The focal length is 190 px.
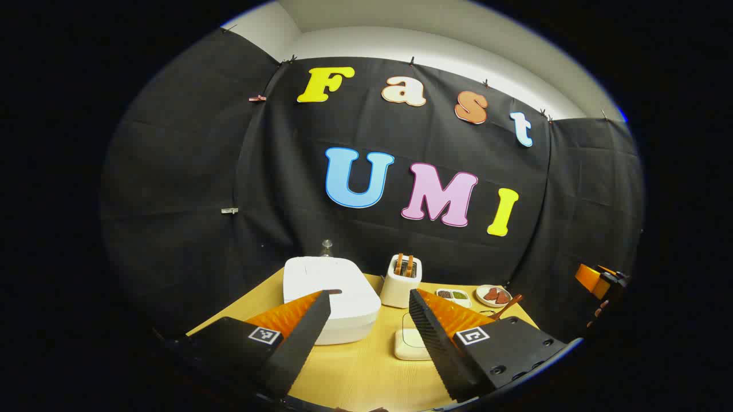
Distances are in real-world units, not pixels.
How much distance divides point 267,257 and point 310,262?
0.56 m

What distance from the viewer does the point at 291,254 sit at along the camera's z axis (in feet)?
2.96

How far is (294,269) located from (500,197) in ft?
3.25

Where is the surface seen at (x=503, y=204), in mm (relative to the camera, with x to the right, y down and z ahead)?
(711, -36, 780)

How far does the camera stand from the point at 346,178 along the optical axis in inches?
33.36

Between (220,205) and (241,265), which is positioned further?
(241,265)

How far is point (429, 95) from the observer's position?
731mm

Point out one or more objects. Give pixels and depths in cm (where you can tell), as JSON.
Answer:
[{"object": "rice cooker", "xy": [332, 297]}, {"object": "toaster", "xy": [401, 280], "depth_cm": 55.8}]

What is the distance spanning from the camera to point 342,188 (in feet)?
2.79

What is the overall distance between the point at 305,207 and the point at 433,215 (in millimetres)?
615

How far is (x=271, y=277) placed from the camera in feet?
2.05

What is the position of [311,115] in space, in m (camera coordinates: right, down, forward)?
(-0.298, -0.558, 0.800)

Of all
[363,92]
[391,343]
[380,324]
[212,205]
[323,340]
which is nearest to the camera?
[323,340]

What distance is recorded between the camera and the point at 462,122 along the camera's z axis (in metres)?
0.74

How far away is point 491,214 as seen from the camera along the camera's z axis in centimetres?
79.9

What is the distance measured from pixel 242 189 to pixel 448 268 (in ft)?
3.90

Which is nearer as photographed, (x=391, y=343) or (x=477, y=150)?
(x=391, y=343)

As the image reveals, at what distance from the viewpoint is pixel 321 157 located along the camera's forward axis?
2.751 feet
